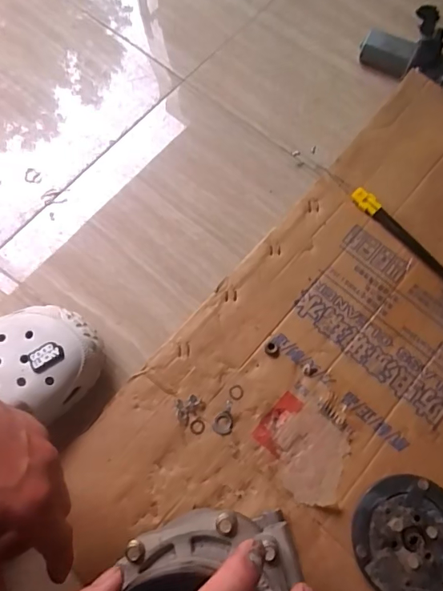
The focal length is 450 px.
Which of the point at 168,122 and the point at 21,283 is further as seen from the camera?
the point at 168,122

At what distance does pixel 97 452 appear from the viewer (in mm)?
437

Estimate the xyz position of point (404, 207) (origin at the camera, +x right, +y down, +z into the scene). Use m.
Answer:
(0.203, -0.098, 0.498)

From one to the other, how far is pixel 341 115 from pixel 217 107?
0.509 feet

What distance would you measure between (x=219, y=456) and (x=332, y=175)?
12.92 inches

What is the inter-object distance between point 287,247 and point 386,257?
0.349 feet

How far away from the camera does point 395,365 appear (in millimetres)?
452

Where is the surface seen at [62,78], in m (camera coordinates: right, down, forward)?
(-0.197, -0.271, 0.568)

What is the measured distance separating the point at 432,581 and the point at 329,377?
188 mm

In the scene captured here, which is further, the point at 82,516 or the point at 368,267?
the point at 368,267

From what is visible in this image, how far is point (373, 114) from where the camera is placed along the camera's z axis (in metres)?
0.53

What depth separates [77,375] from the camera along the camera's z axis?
41.7cm

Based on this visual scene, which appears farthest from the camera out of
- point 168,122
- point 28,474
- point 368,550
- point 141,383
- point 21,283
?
point 168,122

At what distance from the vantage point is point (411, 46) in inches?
22.10

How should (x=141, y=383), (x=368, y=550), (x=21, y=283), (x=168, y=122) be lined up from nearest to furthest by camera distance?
(x=368, y=550) → (x=141, y=383) → (x=21, y=283) → (x=168, y=122)

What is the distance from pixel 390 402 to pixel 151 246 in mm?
298

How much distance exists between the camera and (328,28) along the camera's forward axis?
23.94 inches

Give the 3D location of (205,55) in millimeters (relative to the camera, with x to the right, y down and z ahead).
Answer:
(-21, -319, 602)

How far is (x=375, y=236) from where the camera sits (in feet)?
1.61

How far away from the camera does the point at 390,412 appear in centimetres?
43.8

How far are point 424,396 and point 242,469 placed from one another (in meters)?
0.19

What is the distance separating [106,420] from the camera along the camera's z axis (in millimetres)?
446

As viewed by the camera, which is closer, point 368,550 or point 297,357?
point 368,550
